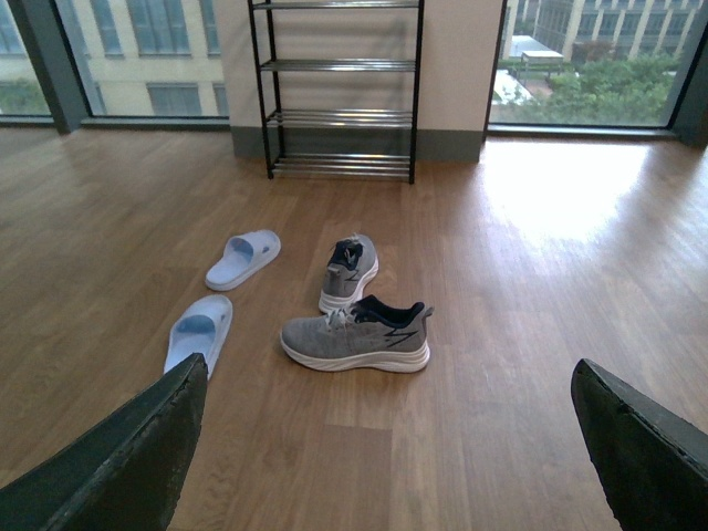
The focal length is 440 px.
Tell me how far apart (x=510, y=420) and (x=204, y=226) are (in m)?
0.947

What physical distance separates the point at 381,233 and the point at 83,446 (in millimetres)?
1135

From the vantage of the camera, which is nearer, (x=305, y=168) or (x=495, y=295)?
(x=495, y=295)

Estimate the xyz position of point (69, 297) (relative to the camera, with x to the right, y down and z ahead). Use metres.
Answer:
(-0.639, 0.059, 0.978)

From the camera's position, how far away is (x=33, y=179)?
1598 millimetres

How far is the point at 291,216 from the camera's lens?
129.4cm

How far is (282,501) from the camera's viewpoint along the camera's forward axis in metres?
0.586

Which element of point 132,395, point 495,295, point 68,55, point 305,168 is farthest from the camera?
point 68,55

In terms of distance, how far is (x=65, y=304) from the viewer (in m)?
0.955

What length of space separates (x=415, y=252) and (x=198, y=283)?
52.6 centimetres

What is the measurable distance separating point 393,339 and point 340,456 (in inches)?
8.49

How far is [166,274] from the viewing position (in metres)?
1.044

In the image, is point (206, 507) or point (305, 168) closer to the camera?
point (206, 507)

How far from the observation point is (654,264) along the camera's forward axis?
3.417 feet

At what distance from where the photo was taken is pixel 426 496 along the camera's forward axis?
59.0cm

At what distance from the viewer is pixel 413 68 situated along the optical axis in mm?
1434

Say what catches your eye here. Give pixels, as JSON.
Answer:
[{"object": "shoe rack", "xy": [340, 90]}]

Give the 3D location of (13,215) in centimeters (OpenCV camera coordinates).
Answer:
(-104.9, -17.1, 134.3)
